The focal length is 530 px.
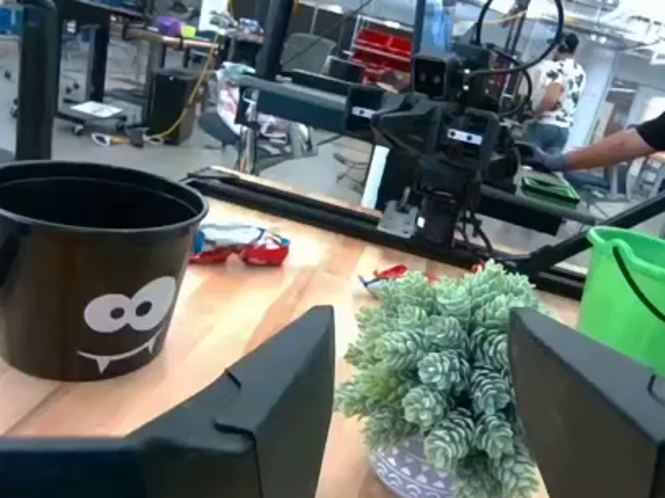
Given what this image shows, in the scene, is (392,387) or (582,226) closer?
(392,387)

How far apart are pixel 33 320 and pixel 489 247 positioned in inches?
24.00

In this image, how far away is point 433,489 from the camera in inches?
11.91

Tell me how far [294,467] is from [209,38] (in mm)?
4873

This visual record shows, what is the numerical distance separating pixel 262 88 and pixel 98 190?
0.751 meters

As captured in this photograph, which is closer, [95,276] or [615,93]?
[95,276]

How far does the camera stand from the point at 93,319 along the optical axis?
13.63 inches

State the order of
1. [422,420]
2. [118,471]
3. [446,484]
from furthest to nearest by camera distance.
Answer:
[446,484], [422,420], [118,471]

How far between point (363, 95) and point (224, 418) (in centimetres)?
60.8

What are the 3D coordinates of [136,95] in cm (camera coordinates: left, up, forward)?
(170.6, 135.0, 475.1)

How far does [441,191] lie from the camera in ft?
2.436

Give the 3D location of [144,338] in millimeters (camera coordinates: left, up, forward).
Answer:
(129, -62, 379)

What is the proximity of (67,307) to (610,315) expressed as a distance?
0.473 metres

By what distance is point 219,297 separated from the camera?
1.687 ft

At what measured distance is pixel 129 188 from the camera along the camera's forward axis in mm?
443

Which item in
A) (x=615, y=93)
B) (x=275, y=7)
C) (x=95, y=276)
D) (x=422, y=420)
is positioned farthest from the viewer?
(x=615, y=93)

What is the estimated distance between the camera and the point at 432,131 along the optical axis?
1.837ft

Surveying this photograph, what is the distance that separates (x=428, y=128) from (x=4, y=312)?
0.412 m

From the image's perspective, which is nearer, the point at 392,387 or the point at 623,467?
the point at 623,467

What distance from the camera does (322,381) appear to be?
9.1 cm

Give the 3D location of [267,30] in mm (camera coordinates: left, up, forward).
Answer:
(142, 483, 1169)

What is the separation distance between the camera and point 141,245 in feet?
1.097

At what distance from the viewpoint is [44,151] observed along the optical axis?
8.411ft
